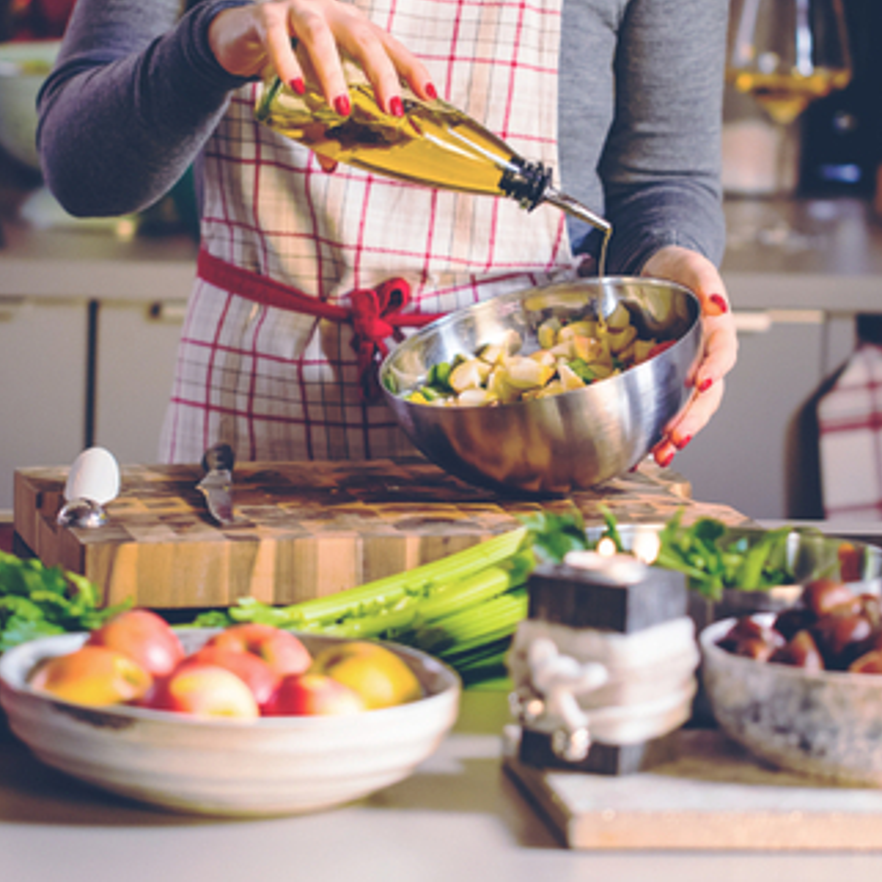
Quick one: the olive oil bottle located at 416,147 nearer the lens than the white ceramic fruit bowl located at 226,745?

No

Find the real distance, not the image one, between the wooden chopping block located at 303,526 and the white ceramic fruit bowl located at 226,745. Answer in feet.

1.5

What's the distance to the spot at pixel 399,611 from the camera position, in feet?

6.2

distance camera the wooden chopping block located at 303,526
Answer in feet.

6.8

which one is more distant the spot at pixel 355,331 or the spot at pixel 136,671

spot at pixel 355,331

The olive oil bottle located at 416,147 and the spot at pixel 847,721: distance, in feet?

2.3

Straight-line distance, the spot at pixel 355,331 to the spot at pixel 136,671, in feet?

2.8

